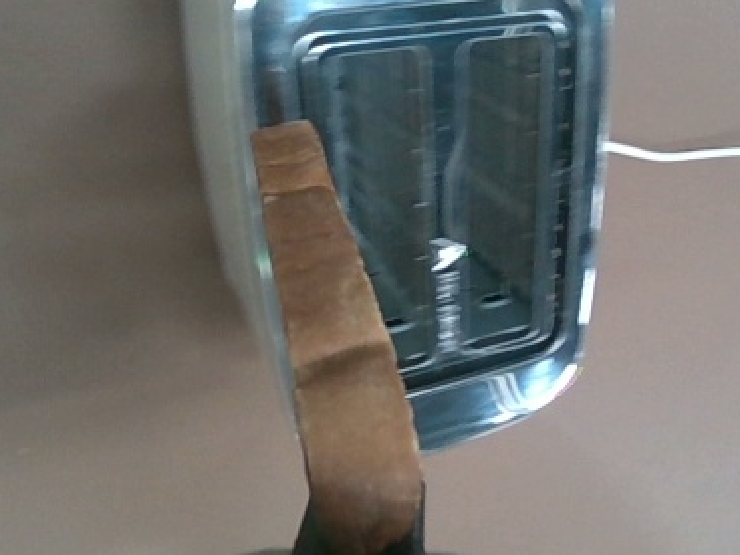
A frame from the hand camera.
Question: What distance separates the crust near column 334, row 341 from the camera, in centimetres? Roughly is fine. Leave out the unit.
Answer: 15

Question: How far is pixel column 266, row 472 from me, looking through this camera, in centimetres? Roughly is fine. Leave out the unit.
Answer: 57

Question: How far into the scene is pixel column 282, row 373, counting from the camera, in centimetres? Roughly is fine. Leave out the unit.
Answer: 33

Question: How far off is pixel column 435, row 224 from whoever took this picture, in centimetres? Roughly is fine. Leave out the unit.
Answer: 32

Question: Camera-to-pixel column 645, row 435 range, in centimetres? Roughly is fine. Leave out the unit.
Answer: 70

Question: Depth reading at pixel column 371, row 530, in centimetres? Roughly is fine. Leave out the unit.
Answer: 14

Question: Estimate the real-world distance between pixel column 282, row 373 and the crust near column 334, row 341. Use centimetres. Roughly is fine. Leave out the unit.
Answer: 18

